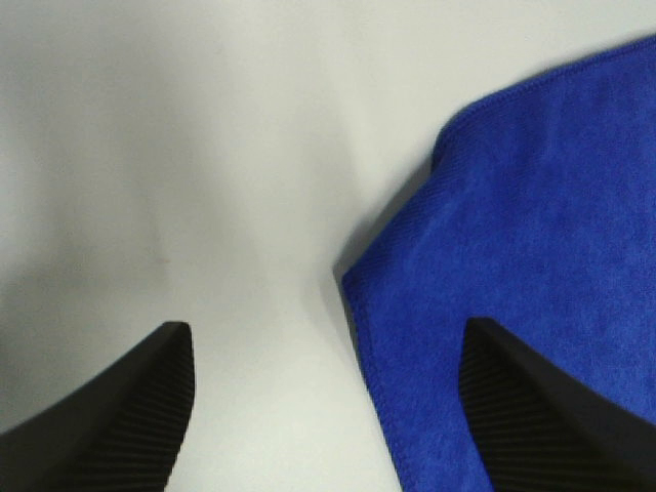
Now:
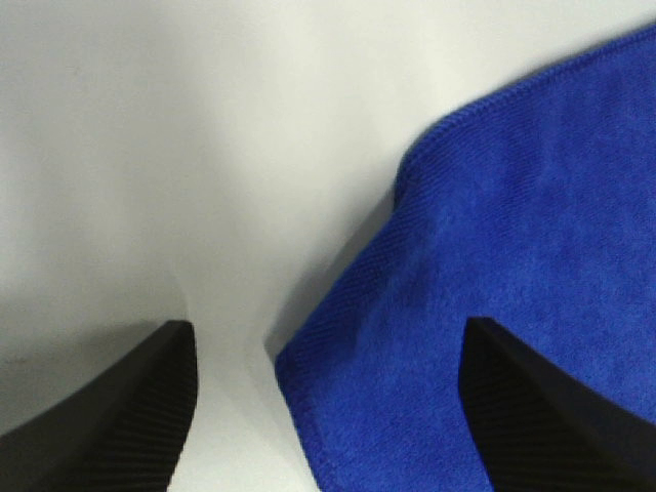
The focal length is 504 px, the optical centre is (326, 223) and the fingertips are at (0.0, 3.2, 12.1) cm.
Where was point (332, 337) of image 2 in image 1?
[386, 261]
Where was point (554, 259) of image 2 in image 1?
[552, 223]
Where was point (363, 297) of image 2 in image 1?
[410, 233]
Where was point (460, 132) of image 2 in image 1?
[484, 115]
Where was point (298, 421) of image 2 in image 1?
[358, 326]
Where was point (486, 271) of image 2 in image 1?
[500, 227]
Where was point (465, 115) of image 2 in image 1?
[488, 102]
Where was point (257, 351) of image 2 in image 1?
[326, 274]
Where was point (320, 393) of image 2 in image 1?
[374, 305]
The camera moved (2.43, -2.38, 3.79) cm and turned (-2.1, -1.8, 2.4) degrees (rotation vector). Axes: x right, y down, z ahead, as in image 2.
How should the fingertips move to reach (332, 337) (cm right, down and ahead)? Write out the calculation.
In image 1: (386, 261)
Lens distortion: small
Without the rotation = (386, 261) rotated by (2.1, 1.8, -2.4) degrees = (403, 240)
Parallax in y = 240 - 337 = -97 px
Pixels from centre = 240 - 223 = 17 px
Depth = (focal length * move down - pixels from centre * move ahead) / parallax = (504 * (-2.38) - 17 * 3.79) / (-97) = (-1199.52 - 64.43) / (-97) = -1263.95 / (-97) = 13.0 cm
Right of the camera = (x - centre x) * depth / focal length = (332 - 326) * 13.0 / 504 = 0.2 cm
Down from the camera = (y - centre y) * depth / focal length = (337 - 223) * 13.0 / 504 = 2.9 cm
From the fingertips = (right, down, depth) - fingertips = (0.2, 2.9, 13.0) - (0.0, 3.2, 12.1) = (0.2, -0.3, 0.9) cm
Would the fingertips close on that exact spot? maybe
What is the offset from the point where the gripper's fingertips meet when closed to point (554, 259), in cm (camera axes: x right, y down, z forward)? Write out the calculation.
In image 1: (552, 223)
Lens distortion: small
Without the rotation = (552, 223) rotated by (2.1, 1.8, -2.4) degrees = (571, 194)
Parallax in y = 194 - 259 = -65 px
Pixels from centre = 194 - 223 = -29 px
Depth = (focal length * move down - pixels from centre * move ahead) / parallax = (504 * (-2.38) - (-29) * 3.79) / (-65) = (-1199.52 - (-109.91)) / (-65) = -1089.61 / (-65) = 16.8 cm
Right of the camera = (x - centre x) * depth / focal length = (554 - 326) * 16.8 / 504 = 7.6 cm
Down from the camera = (y - centre y) * depth / focal length = (259 - 223) * 16.8 / 504 = 1.2 cm
From the fingertips = (right, down, depth) - fingertips = (7.6, 1.2, 16.8) - (0.0, 3.2, 12.1) = (7.6, -2.0, 4.7) cm
Would the fingertips close on that exact spot? no
